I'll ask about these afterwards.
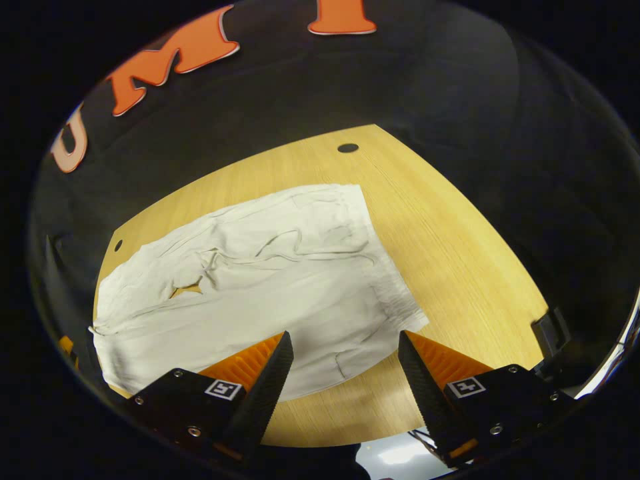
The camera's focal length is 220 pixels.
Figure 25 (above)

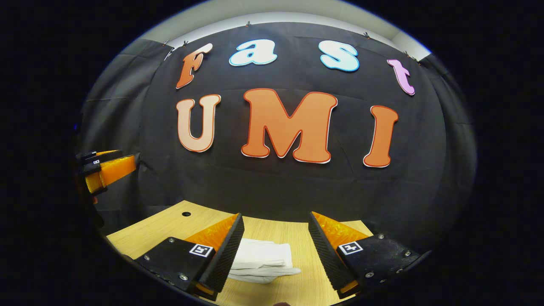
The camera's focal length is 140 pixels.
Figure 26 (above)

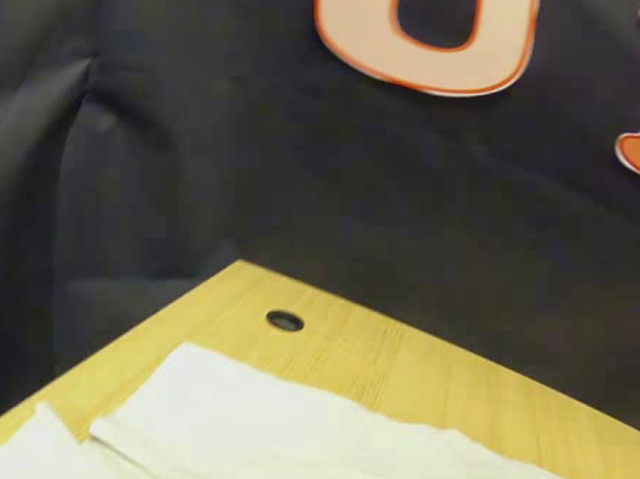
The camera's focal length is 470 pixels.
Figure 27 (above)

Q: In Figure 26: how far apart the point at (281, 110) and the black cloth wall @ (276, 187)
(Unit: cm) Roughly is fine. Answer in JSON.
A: {"answer_cm": 38}
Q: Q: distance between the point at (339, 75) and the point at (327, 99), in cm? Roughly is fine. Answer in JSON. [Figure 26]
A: {"answer_cm": 16}
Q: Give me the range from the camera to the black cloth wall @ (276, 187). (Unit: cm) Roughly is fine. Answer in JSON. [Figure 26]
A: {"answer_cm": 61}
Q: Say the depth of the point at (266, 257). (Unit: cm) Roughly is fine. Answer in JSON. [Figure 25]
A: {"answer_cm": 31}
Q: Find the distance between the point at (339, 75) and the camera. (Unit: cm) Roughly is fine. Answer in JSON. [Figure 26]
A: {"answer_cm": 45}
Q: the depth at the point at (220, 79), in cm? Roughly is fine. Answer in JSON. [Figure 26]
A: {"answer_cm": 55}
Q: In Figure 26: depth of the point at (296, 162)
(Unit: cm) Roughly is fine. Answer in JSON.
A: {"answer_cm": 56}
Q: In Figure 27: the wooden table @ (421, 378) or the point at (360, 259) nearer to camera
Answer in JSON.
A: {"answer": "wooden table @ (421, 378)"}
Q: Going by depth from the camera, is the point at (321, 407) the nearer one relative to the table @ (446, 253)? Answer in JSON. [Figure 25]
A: {"answer": true}
